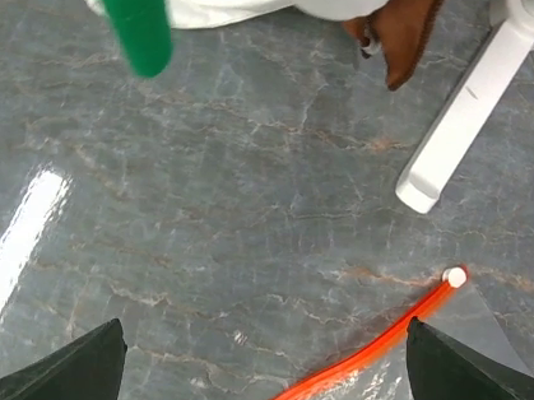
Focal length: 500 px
[INFO] the thin orange-red zipper strip depth: 371 mm
[INFO] sideways offset of the thin orange-red zipper strip from fingertips: 45 mm to the right
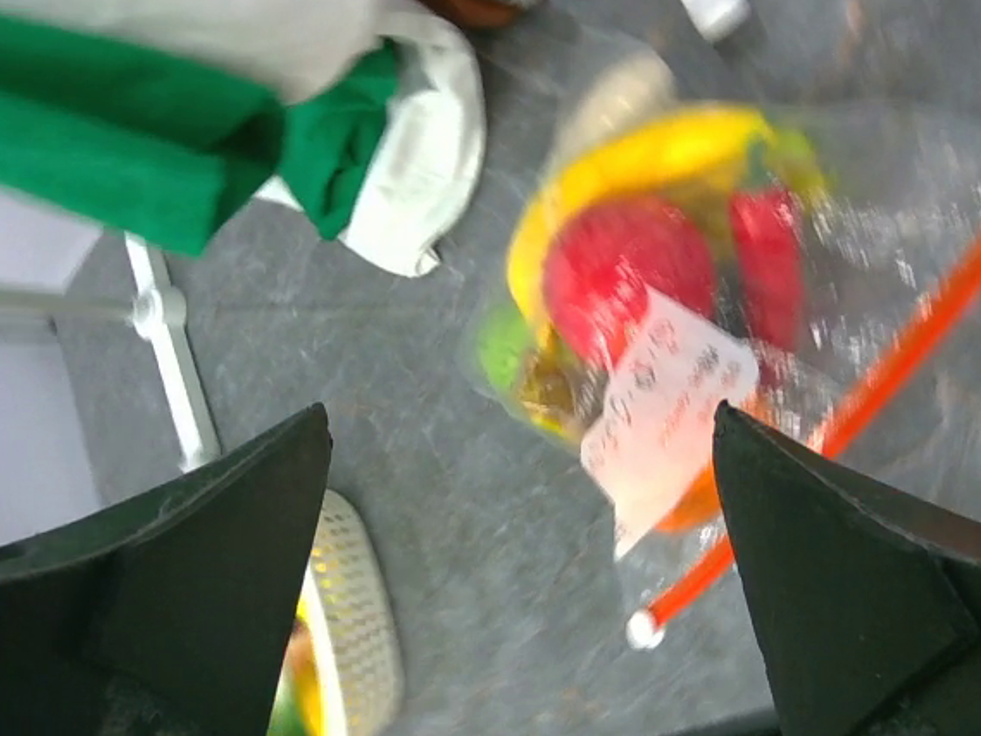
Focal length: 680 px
[INFO] the food at (621, 247) depth: 289 mm
[INFO] sideways offset of the food at (621, 247) from fingertips: 43 mm to the right
